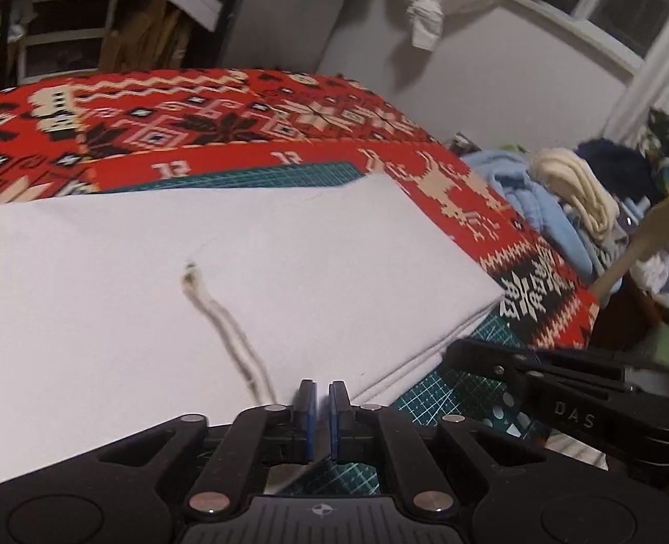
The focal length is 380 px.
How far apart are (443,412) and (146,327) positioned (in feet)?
0.56

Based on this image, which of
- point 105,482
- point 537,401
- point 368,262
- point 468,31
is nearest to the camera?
point 105,482

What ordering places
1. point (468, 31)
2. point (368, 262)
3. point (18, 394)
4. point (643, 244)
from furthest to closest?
point (468, 31), point (643, 244), point (368, 262), point (18, 394)

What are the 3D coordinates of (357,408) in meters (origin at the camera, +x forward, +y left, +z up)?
(0.111, -0.007, -0.042)

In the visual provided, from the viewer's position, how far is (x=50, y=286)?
0.15m

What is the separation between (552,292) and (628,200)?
1.790 feet

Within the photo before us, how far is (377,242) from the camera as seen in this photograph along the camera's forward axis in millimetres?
259

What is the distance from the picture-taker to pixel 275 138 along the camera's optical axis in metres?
0.37

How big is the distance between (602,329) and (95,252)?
948 mm

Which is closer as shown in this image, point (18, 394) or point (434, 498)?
point (434, 498)

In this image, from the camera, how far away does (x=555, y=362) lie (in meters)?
0.19

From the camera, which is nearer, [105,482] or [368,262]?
[105,482]

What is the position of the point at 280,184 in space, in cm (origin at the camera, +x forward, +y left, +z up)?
(30.7, 4.4, 7.2)

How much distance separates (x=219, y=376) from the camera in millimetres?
161

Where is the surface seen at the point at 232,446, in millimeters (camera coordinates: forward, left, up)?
(77, 23, -39)

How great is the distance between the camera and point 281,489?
0.14 m

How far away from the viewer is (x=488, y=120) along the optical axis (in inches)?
49.16

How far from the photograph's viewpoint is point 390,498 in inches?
2.35

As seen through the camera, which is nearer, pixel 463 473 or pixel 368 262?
pixel 463 473

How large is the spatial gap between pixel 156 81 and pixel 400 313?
396mm

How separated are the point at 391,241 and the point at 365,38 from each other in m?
1.66

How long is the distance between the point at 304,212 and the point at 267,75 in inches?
14.46

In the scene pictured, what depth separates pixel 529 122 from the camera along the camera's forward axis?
44.49 inches
